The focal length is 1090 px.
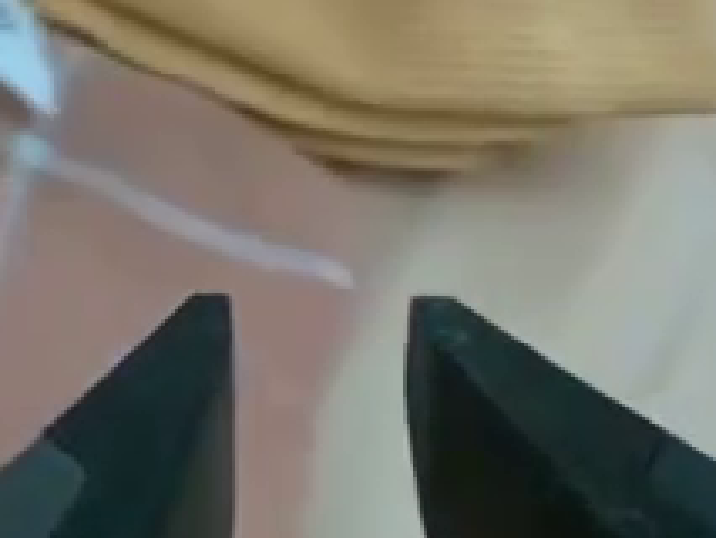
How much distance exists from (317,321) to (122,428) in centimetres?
22.7

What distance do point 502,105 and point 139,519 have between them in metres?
0.268

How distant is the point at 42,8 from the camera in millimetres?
269

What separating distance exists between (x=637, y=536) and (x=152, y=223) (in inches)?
8.96

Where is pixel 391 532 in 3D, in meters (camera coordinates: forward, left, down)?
(0.299, -0.007, 0.069)

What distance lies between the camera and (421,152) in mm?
327

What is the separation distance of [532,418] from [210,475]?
0.024 m

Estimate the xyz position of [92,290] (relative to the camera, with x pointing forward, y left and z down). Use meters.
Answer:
(0.266, 0.066, 0.005)

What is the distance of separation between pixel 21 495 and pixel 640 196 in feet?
1.153

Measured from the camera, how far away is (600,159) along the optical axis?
0.387 meters

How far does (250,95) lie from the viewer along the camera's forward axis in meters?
0.298

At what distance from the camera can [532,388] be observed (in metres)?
0.087

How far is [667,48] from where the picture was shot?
0.346 metres

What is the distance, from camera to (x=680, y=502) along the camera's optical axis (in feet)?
0.228

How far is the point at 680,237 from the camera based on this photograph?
0.401 meters

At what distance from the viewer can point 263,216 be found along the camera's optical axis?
0.987 feet

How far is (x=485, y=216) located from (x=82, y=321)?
0.460ft

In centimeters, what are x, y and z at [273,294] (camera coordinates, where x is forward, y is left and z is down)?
(29.6, 2.4, 0.6)
